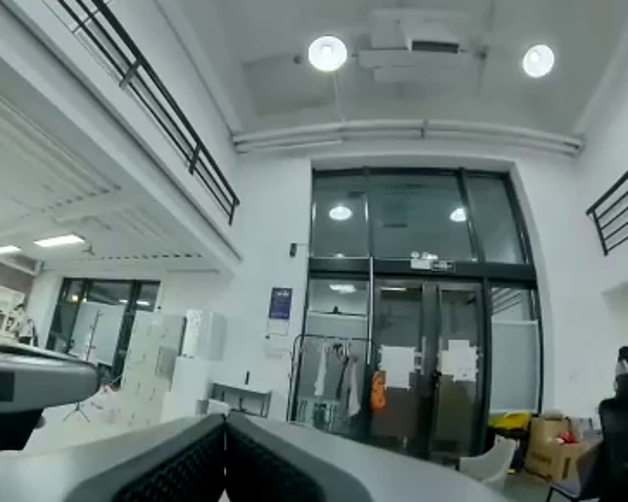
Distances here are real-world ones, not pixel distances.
Operator: What distance separates the point at (78, 116) from the point at (390, 78)?
Robot: 406 centimeters
Operator: Based on this photo, what's the distance between the point at (283, 232) and the point at (413, 75)?
Robot: 305 centimeters
Operator: Length of the straight line joining the point at (299, 235) and the point at (404, 411)?
Robot: 282 centimeters
